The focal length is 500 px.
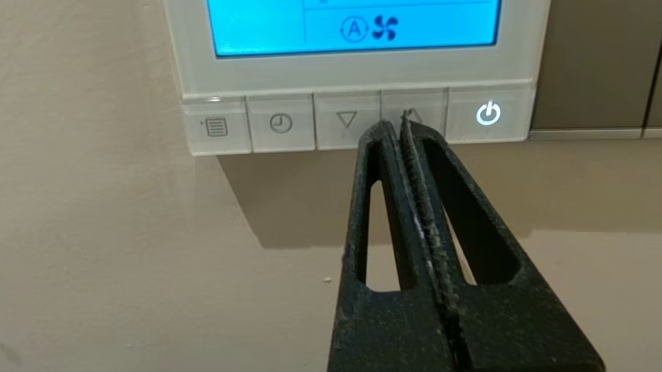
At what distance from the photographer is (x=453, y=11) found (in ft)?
0.344

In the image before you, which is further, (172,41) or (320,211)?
(320,211)

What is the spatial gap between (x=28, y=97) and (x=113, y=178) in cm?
3.1

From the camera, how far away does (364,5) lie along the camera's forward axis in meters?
0.104

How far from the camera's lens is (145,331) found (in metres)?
0.179

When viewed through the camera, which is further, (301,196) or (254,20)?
(301,196)

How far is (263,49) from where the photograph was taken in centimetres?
10.9

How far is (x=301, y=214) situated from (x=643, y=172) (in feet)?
0.336

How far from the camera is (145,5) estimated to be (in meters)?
0.120

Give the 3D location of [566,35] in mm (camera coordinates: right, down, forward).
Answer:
(53, -34, 110)

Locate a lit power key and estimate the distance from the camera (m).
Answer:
(487, 114), 0.116 m

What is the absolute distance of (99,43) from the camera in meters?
0.125

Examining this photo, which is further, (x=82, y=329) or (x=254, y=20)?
(x=82, y=329)

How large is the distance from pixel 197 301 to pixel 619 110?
139 mm

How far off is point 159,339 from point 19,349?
52 millimetres

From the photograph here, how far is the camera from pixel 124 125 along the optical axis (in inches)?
5.39

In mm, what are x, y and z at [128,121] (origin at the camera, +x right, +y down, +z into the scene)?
(-56, -18, 136)

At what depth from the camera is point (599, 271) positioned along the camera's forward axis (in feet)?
0.544
